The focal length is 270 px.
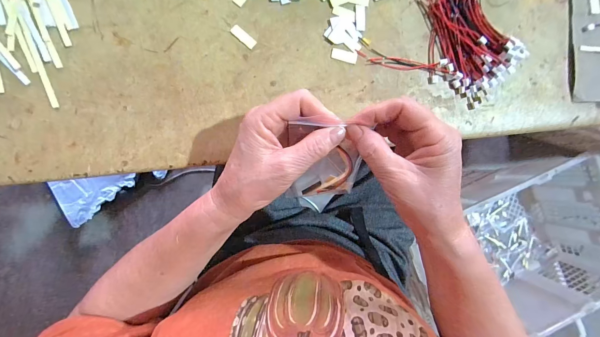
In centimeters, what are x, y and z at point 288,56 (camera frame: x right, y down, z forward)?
(-1.2, -12.1, 28.7)

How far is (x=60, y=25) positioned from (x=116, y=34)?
4.9 centimetres

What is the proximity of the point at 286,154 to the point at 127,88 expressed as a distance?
18.8 centimetres

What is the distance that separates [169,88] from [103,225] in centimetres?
91.7

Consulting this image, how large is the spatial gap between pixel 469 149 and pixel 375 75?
1.046m

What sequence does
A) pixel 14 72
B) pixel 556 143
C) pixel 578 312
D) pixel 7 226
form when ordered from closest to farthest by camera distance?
pixel 14 72 < pixel 578 312 < pixel 7 226 < pixel 556 143

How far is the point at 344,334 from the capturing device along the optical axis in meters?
0.241

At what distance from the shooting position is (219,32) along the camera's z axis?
0.279 metres

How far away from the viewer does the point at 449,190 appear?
0.198m

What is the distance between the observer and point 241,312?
0.789 feet

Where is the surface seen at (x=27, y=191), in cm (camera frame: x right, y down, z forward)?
(-93.3, 7.8, 91.2)

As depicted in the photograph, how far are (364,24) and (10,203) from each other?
1266mm

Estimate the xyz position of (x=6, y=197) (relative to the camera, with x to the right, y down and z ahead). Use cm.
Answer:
(-100.3, 9.9, 91.0)

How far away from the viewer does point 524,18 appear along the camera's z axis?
12.67 inches

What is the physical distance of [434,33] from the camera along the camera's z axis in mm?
305

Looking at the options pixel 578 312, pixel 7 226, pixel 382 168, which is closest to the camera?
pixel 382 168

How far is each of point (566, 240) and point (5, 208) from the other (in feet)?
5.853

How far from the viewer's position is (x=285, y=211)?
1.573 feet

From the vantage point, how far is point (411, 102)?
197mm

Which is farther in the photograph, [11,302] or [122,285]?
[11,302]

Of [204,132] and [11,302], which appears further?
[11,302]

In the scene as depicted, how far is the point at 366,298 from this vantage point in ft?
0.948

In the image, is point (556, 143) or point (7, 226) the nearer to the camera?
point (7, 226)
